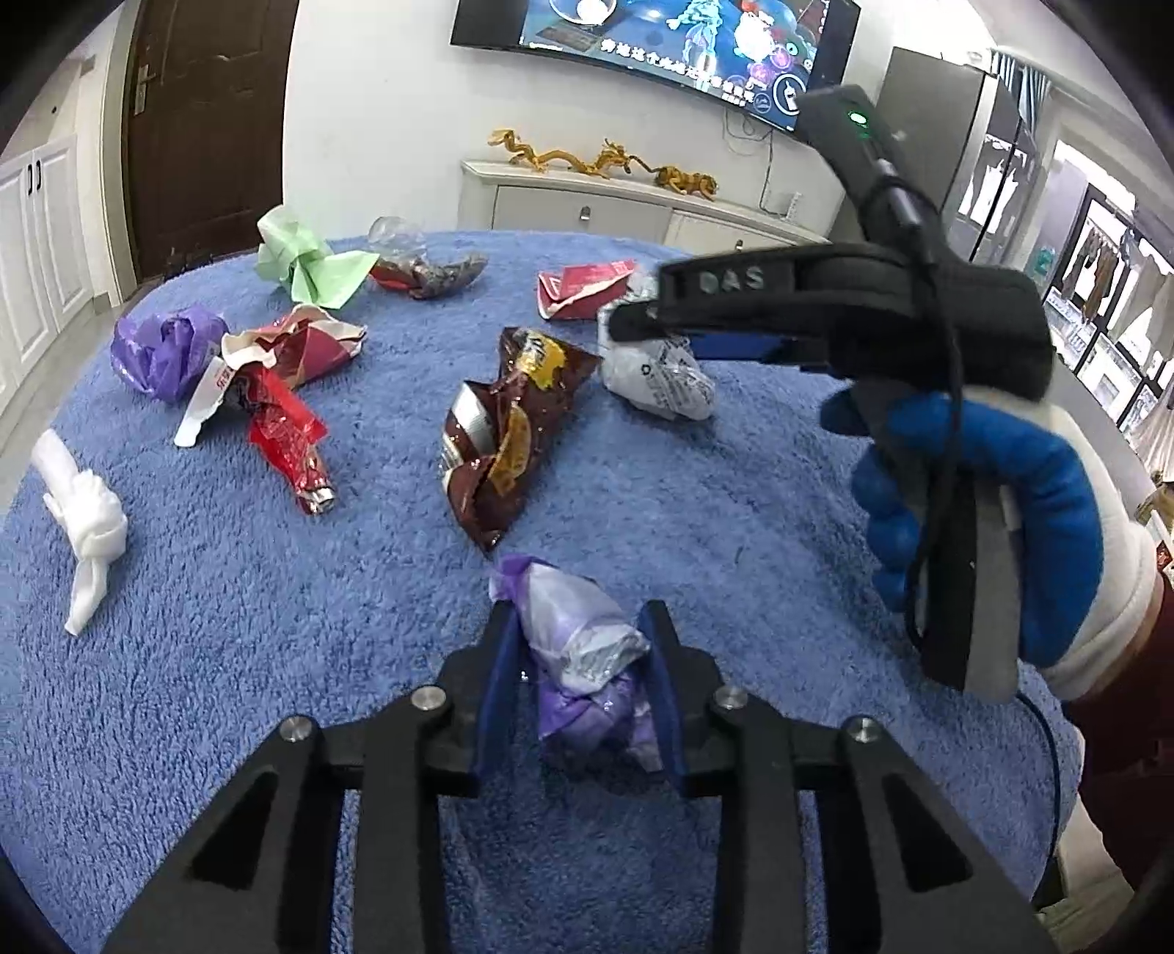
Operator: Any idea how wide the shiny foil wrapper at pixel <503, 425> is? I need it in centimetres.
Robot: 4.0 cm
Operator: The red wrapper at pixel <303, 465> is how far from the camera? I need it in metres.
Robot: 0.138 m
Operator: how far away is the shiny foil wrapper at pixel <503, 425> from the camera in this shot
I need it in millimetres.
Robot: 154 mm
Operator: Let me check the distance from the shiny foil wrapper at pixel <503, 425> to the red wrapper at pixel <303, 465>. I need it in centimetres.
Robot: 7.5 cm
